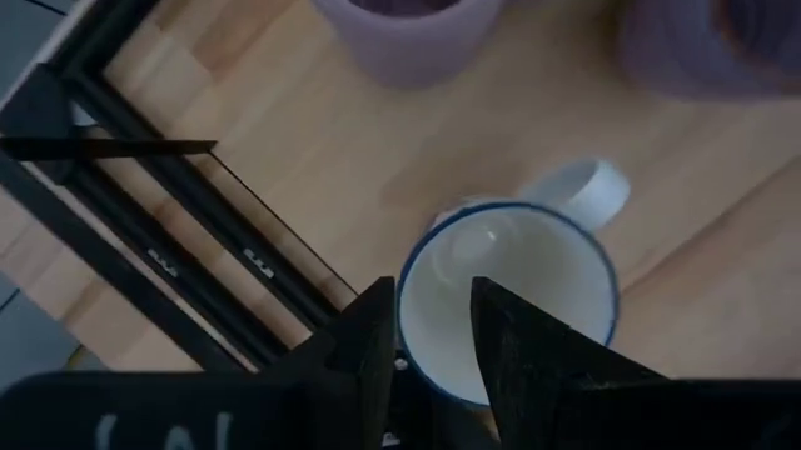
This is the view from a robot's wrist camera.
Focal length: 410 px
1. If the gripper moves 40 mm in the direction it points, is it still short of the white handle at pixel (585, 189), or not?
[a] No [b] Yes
b
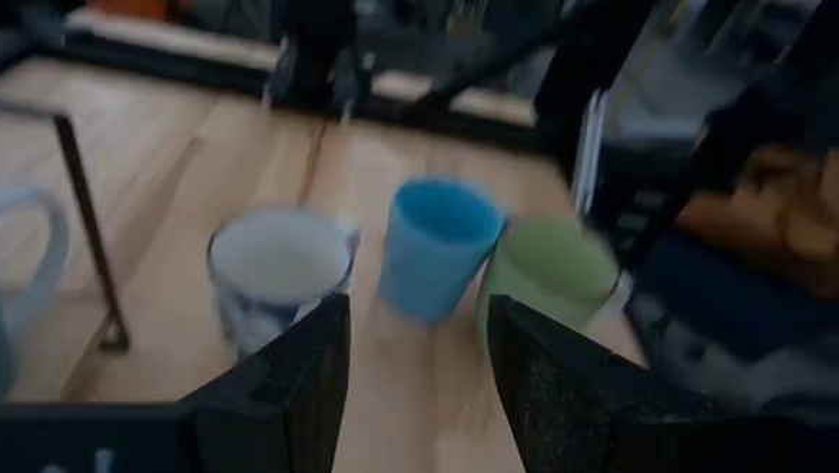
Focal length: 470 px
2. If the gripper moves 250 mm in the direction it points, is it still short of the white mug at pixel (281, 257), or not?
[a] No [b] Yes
a
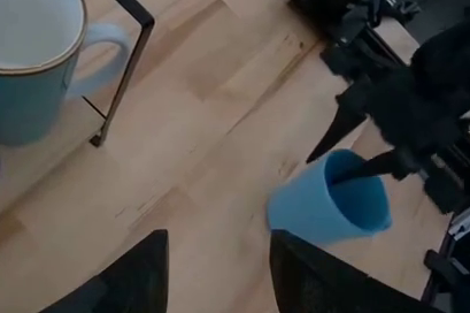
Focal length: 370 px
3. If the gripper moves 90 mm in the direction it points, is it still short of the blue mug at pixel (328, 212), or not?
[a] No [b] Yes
b
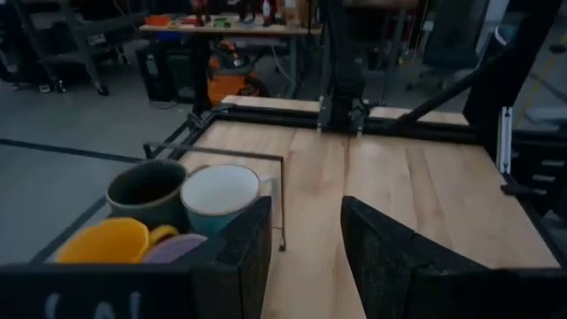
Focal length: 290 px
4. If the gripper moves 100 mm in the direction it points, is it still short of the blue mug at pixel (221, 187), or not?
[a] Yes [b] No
a
